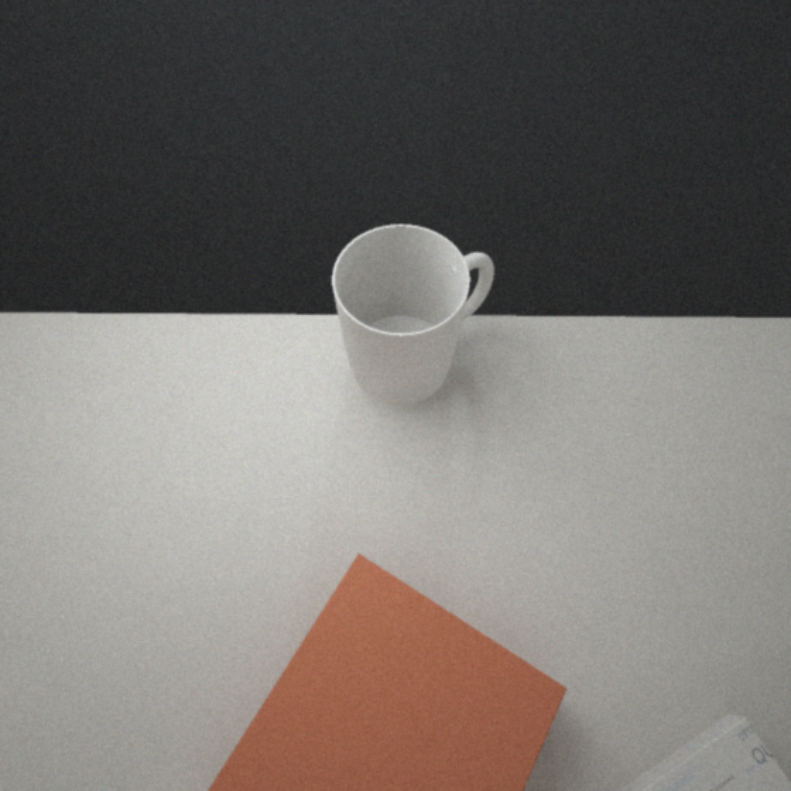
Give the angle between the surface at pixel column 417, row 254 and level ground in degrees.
about 89°

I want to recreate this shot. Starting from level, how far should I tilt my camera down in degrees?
about 64°

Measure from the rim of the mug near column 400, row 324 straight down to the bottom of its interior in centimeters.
about 10.0 cm

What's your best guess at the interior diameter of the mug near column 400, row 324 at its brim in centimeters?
about 8.4 cm

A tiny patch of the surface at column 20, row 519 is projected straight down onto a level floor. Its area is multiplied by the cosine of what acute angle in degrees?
about 0°

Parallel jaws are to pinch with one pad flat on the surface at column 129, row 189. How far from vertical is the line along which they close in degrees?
about 90°

